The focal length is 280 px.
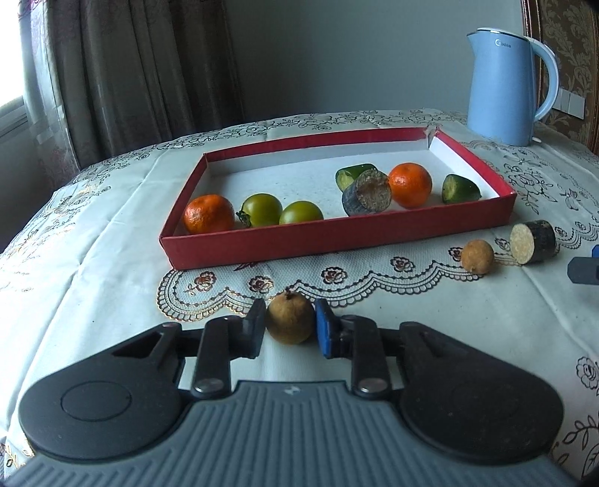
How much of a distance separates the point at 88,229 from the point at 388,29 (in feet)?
3.777

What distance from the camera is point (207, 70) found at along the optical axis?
988mm

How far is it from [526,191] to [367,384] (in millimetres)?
357

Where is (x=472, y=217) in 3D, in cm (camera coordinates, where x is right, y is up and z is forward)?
(15.2, 1.7, 20.0)

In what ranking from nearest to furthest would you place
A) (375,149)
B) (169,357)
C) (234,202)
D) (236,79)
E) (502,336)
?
1. (169,357)
2. (502,336)
3. (234,202)
4. (375,149)
5. (236,79)

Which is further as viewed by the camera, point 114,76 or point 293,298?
point 114,76

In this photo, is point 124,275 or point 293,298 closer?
point 293,298

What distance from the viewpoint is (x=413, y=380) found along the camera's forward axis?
59 mm

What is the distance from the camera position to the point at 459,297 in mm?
164

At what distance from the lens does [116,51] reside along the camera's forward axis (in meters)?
0.549

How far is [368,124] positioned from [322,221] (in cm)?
37.9

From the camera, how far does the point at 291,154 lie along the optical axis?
350mm

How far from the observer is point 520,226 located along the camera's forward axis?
0.171 m

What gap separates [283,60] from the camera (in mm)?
1036

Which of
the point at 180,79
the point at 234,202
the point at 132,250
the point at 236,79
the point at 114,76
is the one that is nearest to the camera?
the point at 132,250

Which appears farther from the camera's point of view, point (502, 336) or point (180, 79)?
point (180, 79)

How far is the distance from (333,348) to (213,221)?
16.0 cm

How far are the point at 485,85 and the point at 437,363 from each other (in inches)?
22.13

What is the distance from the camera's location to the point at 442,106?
93.4cm

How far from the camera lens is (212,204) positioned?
0.228 metres

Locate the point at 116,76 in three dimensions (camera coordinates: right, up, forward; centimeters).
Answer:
(-49.9, 45.7, 58.1)

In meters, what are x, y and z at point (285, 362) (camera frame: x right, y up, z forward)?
(-0.003, -0.070, 0.146)

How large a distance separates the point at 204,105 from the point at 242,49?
32.8cm
